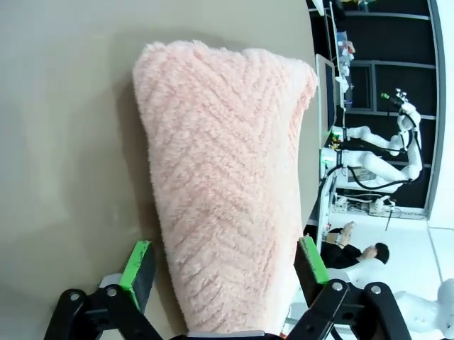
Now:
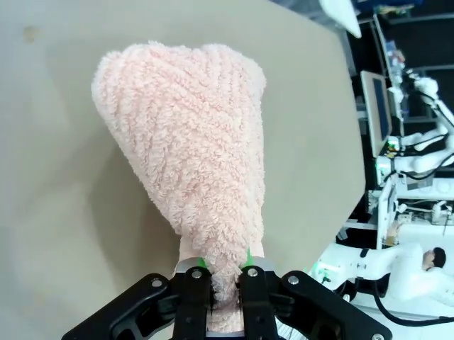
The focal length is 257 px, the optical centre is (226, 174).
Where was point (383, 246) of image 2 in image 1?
[323, 244]
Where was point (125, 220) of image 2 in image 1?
out of view
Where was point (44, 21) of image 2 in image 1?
out of view
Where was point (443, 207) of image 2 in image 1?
[386, 202]
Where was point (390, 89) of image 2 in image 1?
[337, 78]
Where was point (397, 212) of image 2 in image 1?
[335, 204]
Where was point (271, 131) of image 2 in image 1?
hidden
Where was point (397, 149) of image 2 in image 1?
[341, 140]
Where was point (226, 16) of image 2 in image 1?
out of view
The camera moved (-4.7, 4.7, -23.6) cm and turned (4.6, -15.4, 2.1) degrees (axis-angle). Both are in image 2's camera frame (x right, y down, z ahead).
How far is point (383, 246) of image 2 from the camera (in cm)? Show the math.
Same point in image 1: (323, 244)
Lens distortion: too large to triangulate
Estimated depth ~ 178.2 cm
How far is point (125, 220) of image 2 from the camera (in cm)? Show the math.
Same point in image 1: out of view, so can't triangulate
Estimated depth ~ 24.2 cm
